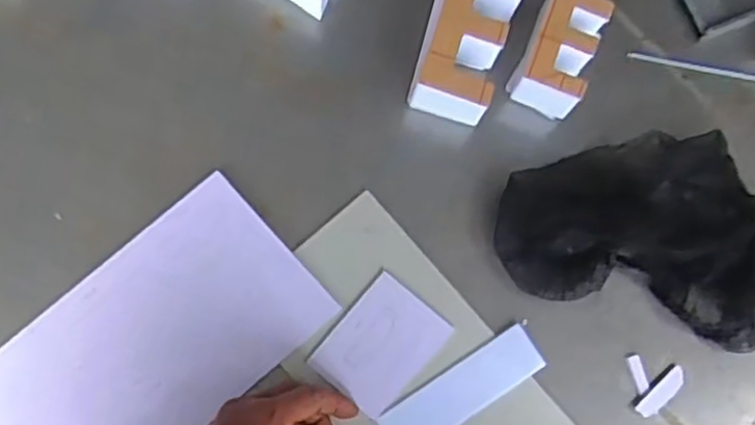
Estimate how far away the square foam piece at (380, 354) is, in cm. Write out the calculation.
Opposite edges: (421, 300), (341, 391)
Actual size ≈ 9.2 cm
Size in the image = √((421 - 341)² + (391 - 300)²) = 121 px
Focal length ≈ 750 px
Depth = focal length × actual size / size in the image = 750 × 9.2 / 121 = 57.0 cm
